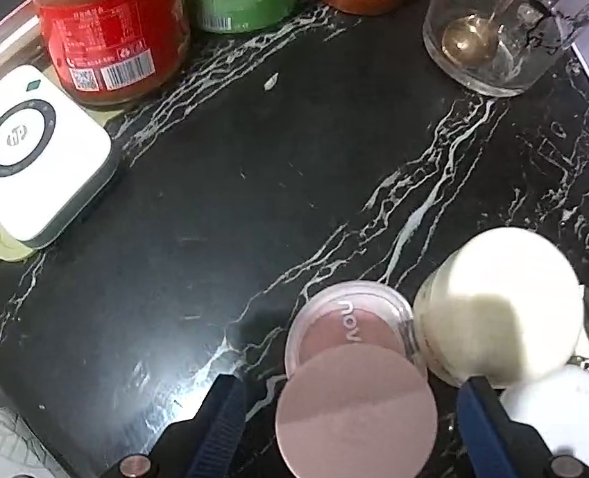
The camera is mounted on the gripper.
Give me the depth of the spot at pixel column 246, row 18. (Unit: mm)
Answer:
179 mm
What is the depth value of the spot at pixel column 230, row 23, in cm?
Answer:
18.0 cm
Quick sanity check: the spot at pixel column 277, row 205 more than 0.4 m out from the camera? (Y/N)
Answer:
N
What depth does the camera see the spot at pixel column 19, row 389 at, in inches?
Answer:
5.2 in
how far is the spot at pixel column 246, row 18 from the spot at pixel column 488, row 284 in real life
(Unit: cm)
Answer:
15.4 cm
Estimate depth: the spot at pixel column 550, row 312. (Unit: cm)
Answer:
11.2 cm
